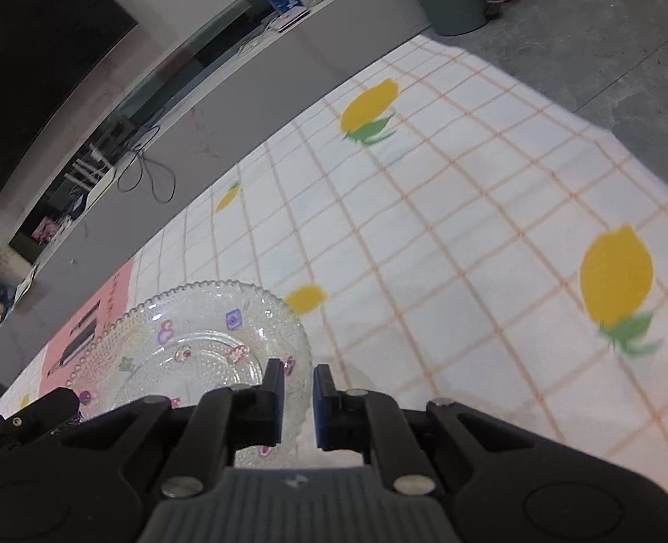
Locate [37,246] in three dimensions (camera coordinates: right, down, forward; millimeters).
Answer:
(-1540, -143, 1651)

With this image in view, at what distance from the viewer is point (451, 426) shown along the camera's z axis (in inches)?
3.02

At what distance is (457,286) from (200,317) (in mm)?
156

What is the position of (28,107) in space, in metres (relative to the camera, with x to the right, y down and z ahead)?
(-1.213, -0.680, 1.147)

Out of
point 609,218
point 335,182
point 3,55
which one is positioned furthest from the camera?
point 3,55

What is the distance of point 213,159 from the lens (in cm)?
144.4

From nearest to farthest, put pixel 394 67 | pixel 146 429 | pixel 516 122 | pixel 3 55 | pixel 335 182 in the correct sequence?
1. pixel 146 429
2. pixel 516 122
3. pixel 335 182
4. pixel 394 67
5. pixel 3 55

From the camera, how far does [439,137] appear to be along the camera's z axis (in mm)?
330

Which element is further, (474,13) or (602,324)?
(474,13)

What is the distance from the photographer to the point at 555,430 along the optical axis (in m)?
0.166

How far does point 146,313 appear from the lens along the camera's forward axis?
19.8 centimetres

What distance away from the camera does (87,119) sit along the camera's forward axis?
1.372 m

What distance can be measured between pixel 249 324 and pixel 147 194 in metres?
1.465

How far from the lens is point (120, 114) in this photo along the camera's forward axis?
1425 mm

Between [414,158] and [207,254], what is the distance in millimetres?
246

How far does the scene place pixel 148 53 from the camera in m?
1.297

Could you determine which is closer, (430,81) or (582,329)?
(582,329)

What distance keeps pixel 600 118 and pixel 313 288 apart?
81.6 cm

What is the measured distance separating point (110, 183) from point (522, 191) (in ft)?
5.042

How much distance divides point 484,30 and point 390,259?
126.0 centimetres

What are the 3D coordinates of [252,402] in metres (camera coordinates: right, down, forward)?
(-0.021, 0.034, 0.096)

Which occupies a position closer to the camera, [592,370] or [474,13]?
[592,370]

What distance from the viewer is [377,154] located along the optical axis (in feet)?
1.186
